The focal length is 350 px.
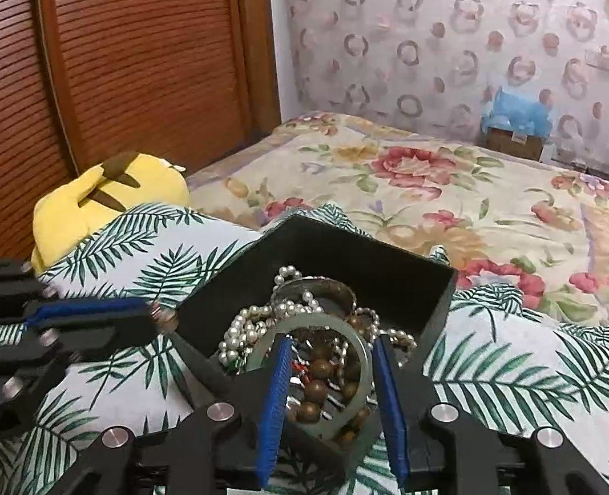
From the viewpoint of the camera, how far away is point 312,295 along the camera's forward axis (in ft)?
0.84

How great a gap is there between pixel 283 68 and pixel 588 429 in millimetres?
2344

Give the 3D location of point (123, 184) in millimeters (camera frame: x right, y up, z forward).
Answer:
(-376, 131, 653)

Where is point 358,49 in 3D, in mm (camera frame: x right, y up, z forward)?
(295, 1162, 1809)

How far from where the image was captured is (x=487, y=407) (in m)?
0.17

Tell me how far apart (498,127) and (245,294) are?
5.796ft

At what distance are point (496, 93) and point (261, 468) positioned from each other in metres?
2.02

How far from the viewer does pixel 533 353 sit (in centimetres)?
19.3

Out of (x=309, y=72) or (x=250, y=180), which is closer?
(x=250, y=180)

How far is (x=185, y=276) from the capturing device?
0.31 m

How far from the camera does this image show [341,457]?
12.7cm

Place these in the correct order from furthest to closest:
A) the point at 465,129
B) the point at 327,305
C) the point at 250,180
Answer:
1. the point at 465,129
2. the point at 250,180
3. the point at 327,305

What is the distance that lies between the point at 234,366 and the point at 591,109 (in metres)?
2.01

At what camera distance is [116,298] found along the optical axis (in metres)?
0.14

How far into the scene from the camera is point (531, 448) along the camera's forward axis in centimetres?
5.7

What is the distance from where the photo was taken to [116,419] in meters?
0.20

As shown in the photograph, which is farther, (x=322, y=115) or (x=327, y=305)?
(x=322, y=115)

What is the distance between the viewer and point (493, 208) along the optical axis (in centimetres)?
85.5

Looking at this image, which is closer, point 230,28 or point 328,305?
point 328,305

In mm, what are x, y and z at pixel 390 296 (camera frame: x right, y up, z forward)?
(57, -33, 230)

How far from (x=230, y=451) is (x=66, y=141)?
0.94 m

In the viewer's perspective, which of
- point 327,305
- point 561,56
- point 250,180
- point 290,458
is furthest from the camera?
point 561,56

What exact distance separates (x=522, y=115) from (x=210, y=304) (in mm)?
1870
